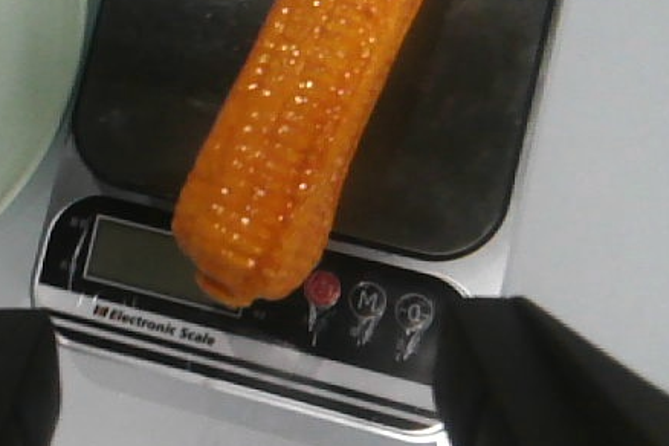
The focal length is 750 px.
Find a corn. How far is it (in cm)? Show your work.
Location: (258, 196)
Opposite edges: (257, 38), (379, 92)
Size in the image = √((379 − 257)² + (92 − 38)²) = 133 px
True size ≈ 3.5 cm
Distance from the camera = focal length × true size / size in the image = 750 × 3.5 / 133 = 19.7 cm
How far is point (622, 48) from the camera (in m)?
0.257
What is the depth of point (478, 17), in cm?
22.5
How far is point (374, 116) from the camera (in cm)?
22.7
